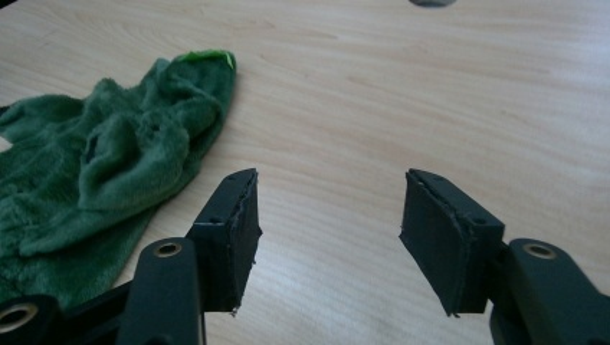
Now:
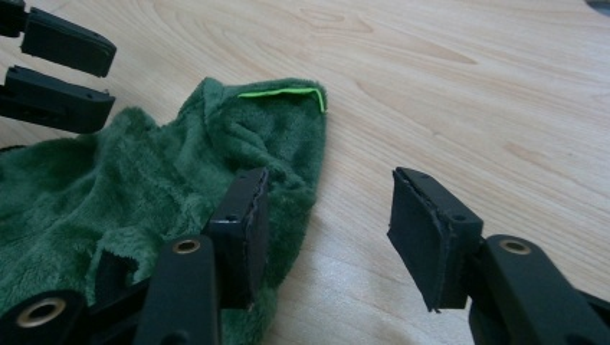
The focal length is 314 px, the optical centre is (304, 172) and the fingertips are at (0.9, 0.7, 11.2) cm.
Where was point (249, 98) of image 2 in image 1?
[184, 59]
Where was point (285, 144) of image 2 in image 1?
[206, 84]
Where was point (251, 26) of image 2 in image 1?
[192, 32]
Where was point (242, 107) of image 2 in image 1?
[179, 64]
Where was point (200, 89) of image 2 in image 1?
[155, 66]
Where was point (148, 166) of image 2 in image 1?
[120, 106]
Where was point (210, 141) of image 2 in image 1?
[161, 93]
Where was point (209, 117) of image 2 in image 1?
[159, 75]
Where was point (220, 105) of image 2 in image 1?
[166, 68]
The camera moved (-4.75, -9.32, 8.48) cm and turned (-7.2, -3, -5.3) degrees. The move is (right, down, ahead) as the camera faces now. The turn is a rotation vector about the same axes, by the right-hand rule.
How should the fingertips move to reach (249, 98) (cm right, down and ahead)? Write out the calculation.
Match in image 1: (184, 59)
Lens distortion: small
Corrected for the turn = (184, 59) rotated by (7.2, 3, 5.3) degrees = (209, 4)
Parallax in y = 4 − 98 = -94 px
Pixels from centre = 4 − 172 = -168 px
Depth = (focal length × move down − pixels from centre × move ahead) / parallax = (314 × (-9.32) − (-168) × 8.48) / (-94) = (-2926.48 − (-1424.64)) / (-94) = -1501.84 / (-94) = 16.0 cm
Right of the camera = (x − centre x) × depth / focal length = (249 − 304) × 16.0 / 314 = -2.8 cm
Down from the camera = (y − centre y) × depth / focal length = (98 − 172) × 16.0 / 314 = -3.8 cm
From the fingertips = (right, down, depth) − fingertips = (-2.8, -3.8, 16.0) − (0.9, 0.7, 11.2) = (-3.7, -4.5, 4.8) cm
Would closing now pinch that exact spot? no
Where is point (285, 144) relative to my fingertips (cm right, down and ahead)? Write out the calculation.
Match in image 1: (206, 84)
Lens distortion: small
Corrected for the turn = (206, 84) rotated by (7.2, 3, 5.3) degrees = (230, 33)
Parallax in y = 33 − 144 = -111 px
Pixels from centre = 33 − 172 = -139 px
Depth = (focal length × move down − pixels from centre × move ahead) / parallax = (314 × (-9.32) − (-139) × 8.48) / (-111) = (-2926.48 − (-1178.72)) / (-111) = -1747.76 / (-111) = 15.7 cm
Right of the camera = (x − centre x) × depth / focal length = (285 − 304) × 15.7 / 314 = -1.0 cm
Down from the camera = (y − centre y) × depth / focal length = (144 − 172) × 15.7 / 314 = -1.4 cm
From the fingertips = (right, down, depth) − fingertips = (-1.0, -1.4, 15.7) − (0.9, 0.7, 11.2) = (-1.9, -2.1, 4.5) cm
Would closing now pinch that exact spot? no
